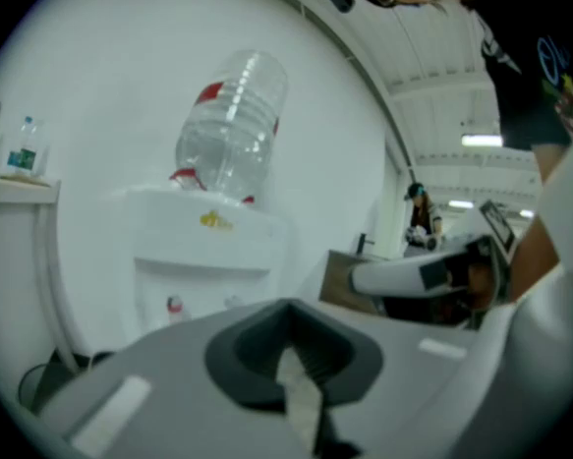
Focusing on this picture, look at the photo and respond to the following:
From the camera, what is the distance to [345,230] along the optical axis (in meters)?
1.146

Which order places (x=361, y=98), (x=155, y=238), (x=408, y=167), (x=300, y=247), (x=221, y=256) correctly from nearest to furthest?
(x=155, y=238) < (x=221, y=256) < (x=300, y=247) < (x=361, y=98) < (x=408, y=167)

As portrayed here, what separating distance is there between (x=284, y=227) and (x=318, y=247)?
0.688 metres

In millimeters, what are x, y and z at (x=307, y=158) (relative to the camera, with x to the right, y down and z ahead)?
(123, -421, 825)

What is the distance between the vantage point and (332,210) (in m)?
1.015

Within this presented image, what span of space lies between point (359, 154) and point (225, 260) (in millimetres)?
1459

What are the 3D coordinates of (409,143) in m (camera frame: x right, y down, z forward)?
(2.232, -1.565, 1.995)

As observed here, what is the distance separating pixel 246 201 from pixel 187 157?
187 millimetres

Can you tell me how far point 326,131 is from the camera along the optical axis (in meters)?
0.915

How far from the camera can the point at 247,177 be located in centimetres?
32.7

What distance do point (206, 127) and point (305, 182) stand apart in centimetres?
65.1

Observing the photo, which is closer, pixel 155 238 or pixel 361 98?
pixel 155 238

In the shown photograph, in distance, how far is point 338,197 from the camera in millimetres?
1049

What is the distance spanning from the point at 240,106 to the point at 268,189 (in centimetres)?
43.8

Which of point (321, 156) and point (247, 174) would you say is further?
point (321, 156)

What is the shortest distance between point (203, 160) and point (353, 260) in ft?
2.957

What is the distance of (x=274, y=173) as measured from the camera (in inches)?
27.64

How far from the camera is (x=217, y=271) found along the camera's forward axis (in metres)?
0.262

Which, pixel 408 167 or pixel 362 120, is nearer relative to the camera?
pixel 362 120

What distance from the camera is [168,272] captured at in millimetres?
209

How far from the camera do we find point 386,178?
7.280ft

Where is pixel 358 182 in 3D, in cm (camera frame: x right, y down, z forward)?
(64.6, -42.4, 122.3)

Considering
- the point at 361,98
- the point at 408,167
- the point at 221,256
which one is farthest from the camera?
the point at 408,167
